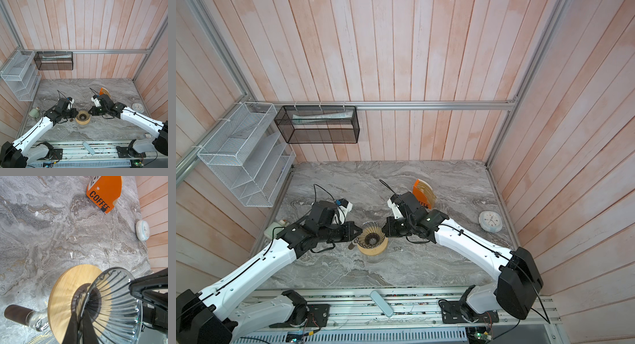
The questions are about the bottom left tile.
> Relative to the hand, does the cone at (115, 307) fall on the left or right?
Right.
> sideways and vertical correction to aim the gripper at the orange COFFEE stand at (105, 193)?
Right 3.5 inches, then up 5.5 inches.
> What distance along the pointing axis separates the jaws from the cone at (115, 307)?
~1.6 inches.
